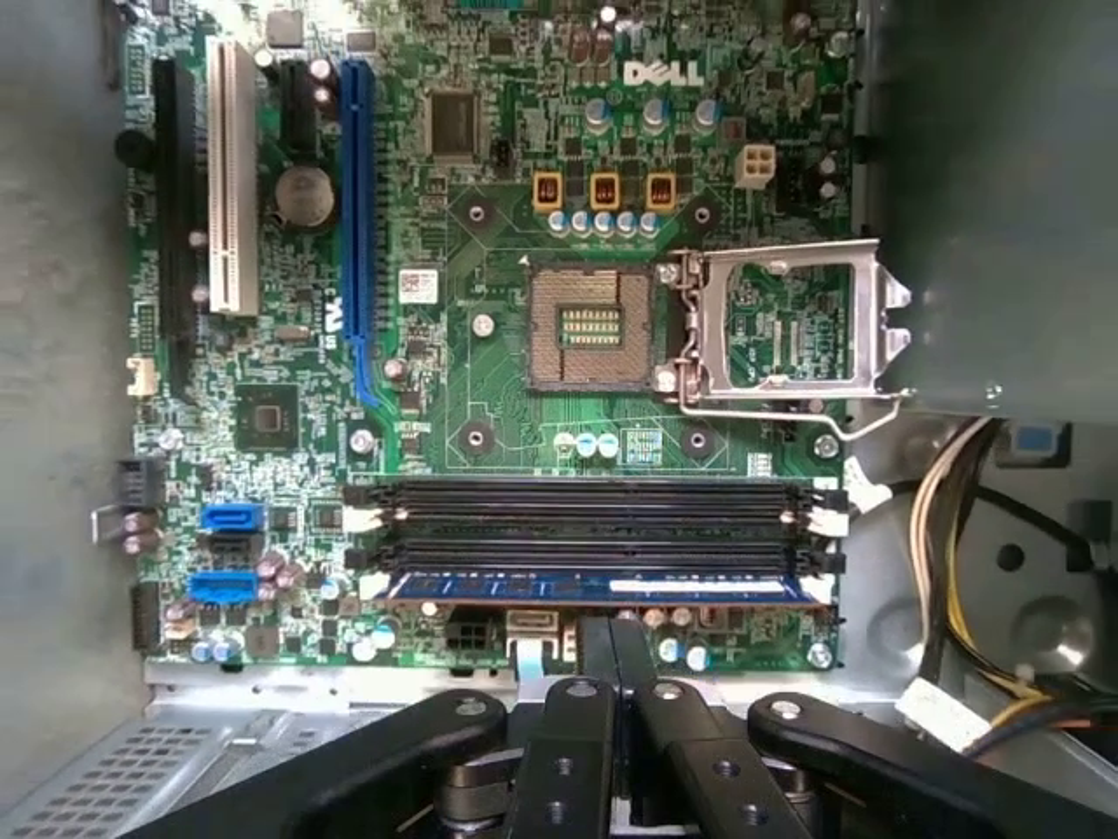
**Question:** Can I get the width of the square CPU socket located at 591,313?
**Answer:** ~40 mm.

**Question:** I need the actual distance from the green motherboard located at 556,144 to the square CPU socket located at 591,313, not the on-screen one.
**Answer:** ~58 mm.

